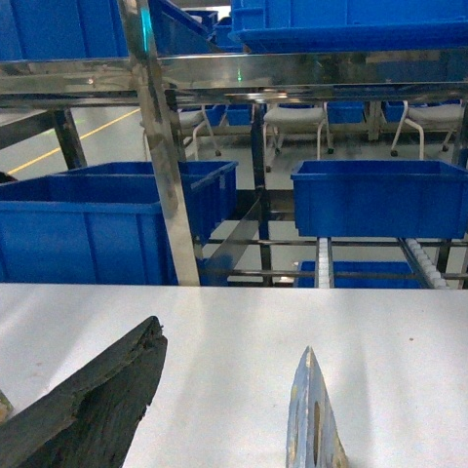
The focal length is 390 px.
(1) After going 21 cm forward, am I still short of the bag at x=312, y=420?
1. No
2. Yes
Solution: 1
